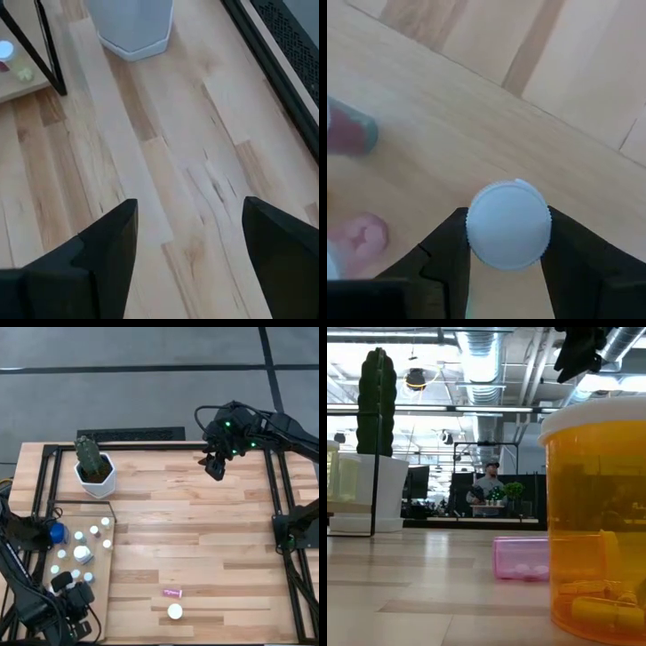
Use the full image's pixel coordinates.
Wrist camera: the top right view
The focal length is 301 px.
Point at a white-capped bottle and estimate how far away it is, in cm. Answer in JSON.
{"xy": [508, 225], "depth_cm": 8.9}
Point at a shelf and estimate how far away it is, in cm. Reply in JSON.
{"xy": [454, 121], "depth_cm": 14.8}
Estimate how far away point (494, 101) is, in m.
0.149
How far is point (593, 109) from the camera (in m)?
0.195
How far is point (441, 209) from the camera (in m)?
0.149
